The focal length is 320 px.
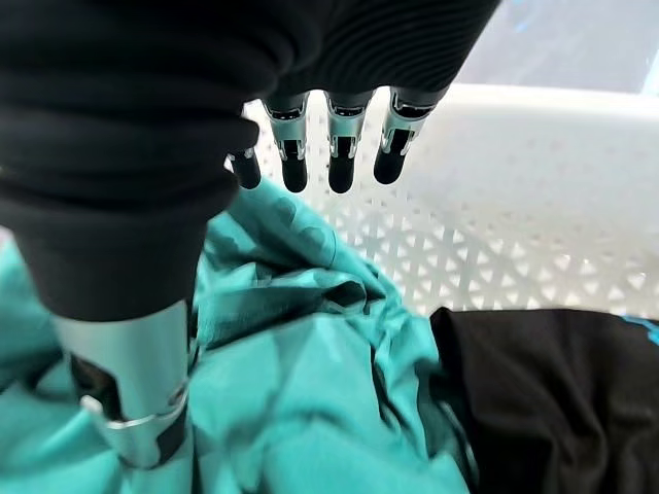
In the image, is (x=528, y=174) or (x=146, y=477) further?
(x=528, y=174)

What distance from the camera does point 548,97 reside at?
15.0 cm

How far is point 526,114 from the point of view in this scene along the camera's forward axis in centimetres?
16.0

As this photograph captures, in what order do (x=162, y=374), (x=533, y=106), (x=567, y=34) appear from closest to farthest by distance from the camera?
1. (x=162, y=374)
2. (x=533, y=106)
3. (x=567, y=34)

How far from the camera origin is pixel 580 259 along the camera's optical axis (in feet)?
0.56

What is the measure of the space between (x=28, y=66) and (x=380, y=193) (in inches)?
7.66

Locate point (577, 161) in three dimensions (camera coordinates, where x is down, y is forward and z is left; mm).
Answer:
(-50, 158, -129)

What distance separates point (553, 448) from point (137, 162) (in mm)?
161

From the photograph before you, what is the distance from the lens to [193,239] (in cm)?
5.6

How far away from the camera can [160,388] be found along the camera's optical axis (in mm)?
69

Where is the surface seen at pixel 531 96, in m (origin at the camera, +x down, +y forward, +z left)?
(-0.078, 0.152, -0.103)

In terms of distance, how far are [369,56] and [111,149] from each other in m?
0.06

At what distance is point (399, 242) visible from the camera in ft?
0.71

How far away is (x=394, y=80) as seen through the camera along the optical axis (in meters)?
0.08

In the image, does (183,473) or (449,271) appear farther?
(449,271)

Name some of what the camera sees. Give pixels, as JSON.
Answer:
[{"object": "teal shirt", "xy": [309, 371]}]

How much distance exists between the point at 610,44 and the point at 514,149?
261 millimetres

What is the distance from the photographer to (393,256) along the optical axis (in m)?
0.22
